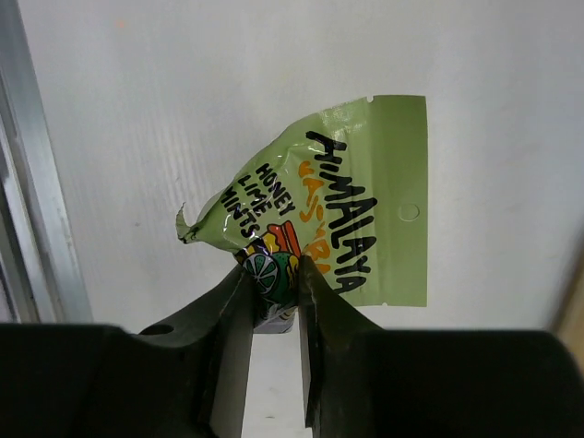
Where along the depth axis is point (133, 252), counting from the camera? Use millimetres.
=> Approximately 233 millimetres.
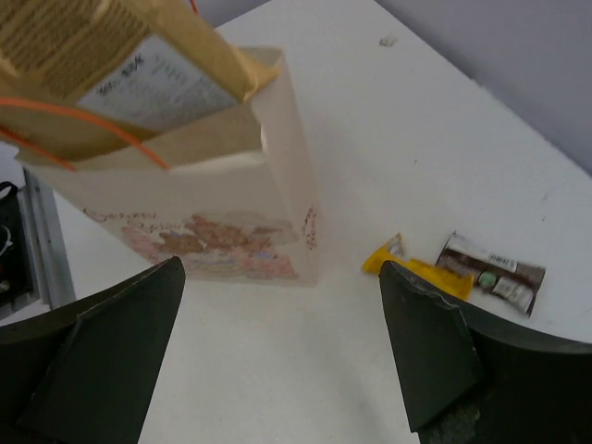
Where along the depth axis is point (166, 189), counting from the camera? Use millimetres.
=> Approximately 290 millimetres.
